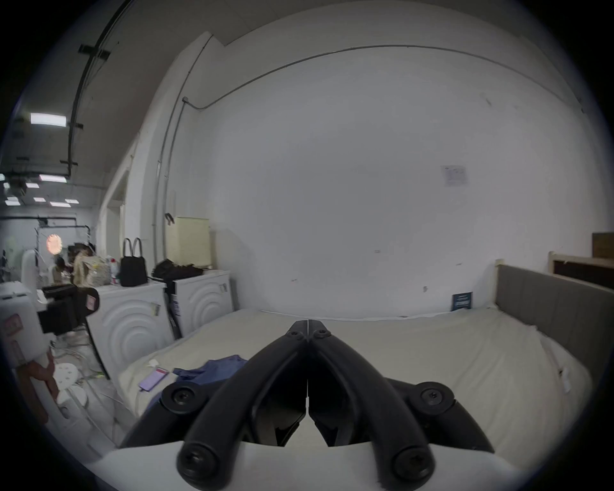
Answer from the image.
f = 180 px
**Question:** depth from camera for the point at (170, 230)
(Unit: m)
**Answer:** 1.337 metres

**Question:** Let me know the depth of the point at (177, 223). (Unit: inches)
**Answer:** 50.7 inches

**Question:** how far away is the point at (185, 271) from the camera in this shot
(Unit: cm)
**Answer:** 119.1 centimetres

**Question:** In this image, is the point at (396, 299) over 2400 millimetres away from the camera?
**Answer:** no

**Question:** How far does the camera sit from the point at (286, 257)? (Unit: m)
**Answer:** 1.470 metres

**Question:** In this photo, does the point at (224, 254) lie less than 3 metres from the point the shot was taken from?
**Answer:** yes

